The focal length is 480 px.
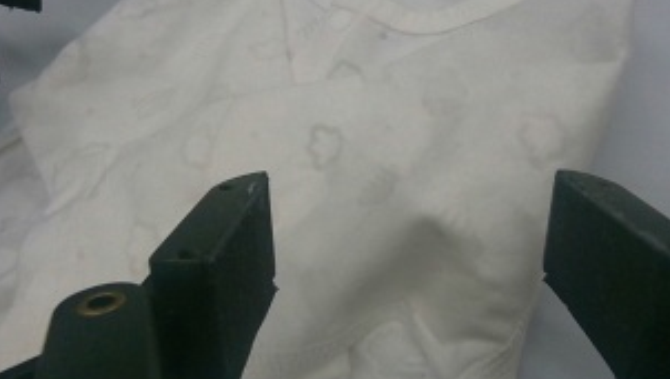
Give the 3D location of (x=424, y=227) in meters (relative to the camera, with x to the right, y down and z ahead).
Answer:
(0.022, 0.009, 0.117)

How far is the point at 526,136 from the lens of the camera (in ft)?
0.39

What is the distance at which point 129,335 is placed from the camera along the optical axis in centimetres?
6.4

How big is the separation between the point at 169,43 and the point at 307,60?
68mm

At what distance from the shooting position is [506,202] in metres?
0.10

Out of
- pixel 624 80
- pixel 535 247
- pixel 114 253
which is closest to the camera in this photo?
pixel 535 247

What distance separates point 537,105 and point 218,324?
0.346ft

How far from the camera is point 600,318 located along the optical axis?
0.257 feet

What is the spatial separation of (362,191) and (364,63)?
0.06m

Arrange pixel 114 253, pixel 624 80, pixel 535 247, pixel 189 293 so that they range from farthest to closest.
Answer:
1. pixel 114 253
2. pixel 624 80
3. pixel 535 247
4. pixel 189 293

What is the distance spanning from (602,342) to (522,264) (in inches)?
0.95

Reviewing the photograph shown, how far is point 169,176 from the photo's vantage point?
0.583 ft

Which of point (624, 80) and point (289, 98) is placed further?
point (289, 98)

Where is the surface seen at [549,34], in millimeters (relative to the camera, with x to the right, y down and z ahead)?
(70, -51, 154)

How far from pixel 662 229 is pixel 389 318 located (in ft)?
0.25

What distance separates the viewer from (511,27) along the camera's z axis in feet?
0.54

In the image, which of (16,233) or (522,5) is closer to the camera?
(522,5)

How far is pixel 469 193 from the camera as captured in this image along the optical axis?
4.60 inches

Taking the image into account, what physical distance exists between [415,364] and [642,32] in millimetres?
129

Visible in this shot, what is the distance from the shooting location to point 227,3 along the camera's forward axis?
0.723ft

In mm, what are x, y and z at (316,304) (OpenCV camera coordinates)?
(-5, 33, 135)

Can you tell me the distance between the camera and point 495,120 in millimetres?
133

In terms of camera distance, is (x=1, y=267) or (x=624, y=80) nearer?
(x=624, y=80)
